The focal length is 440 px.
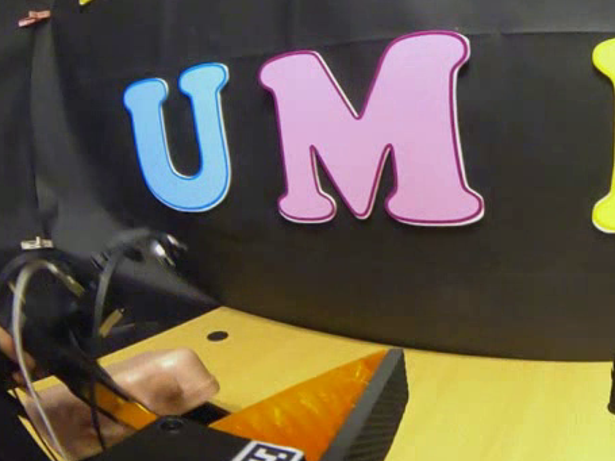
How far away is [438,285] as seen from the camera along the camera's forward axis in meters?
0.69

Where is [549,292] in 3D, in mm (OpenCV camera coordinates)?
(359, 120, 585)

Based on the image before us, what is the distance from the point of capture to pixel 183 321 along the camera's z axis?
1193mm

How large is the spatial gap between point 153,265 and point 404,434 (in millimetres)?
839

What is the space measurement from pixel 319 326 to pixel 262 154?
42.7 centimetres

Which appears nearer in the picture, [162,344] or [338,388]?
[338,388]

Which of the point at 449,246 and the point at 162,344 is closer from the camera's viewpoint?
the point at 449,246

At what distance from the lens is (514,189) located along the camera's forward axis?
0.55 meters

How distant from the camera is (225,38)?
745 millimetres

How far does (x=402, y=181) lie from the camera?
2.090ft

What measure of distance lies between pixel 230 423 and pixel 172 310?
3.810ft

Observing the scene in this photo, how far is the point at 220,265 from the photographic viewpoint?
3.284 feet

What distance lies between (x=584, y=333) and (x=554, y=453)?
24.9 cm

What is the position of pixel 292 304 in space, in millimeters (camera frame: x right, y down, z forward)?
(-41, 181, 947)

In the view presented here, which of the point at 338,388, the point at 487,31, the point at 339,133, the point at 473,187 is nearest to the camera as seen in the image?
the point at 338,388

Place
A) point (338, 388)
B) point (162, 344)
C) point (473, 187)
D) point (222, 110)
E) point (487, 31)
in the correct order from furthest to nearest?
point (162, 344), point (222, 110), point (473, 187), point (487, 31), point (338, 388)

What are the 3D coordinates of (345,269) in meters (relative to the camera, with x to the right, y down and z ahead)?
(0.065, 0.078, 0.776)

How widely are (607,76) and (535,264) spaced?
33.1 centimetres

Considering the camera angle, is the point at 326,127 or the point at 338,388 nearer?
the point at 338,388

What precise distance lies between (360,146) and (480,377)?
48.3 centimetres

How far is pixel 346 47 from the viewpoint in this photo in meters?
0.61

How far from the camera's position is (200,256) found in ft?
3.30

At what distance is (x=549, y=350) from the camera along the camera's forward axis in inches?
25.02
